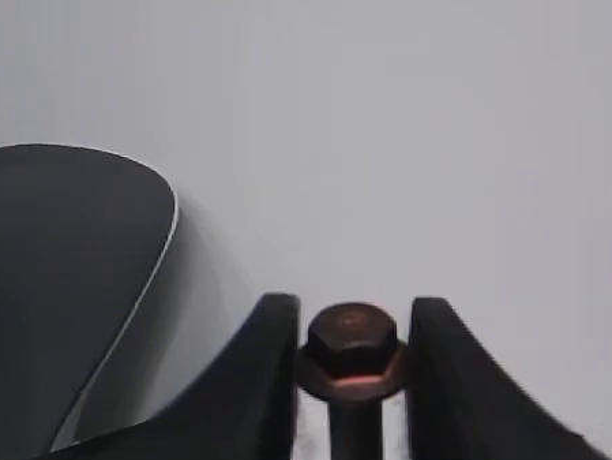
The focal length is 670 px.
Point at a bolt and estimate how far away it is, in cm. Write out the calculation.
Pixel: (352, 343)
Opposite edges: (306, 345), (396, 335)
Size in the image = √((396 - 306)² + (345 - 335)²) = 91 px
Actual size ≈ 1.6 cm
Distance = focal length · actual size / size in the image = 670 · 1.6 / 91 = 11.8 cm
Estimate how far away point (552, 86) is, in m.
0.73
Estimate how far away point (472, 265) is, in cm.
76.8
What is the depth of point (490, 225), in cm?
76.0
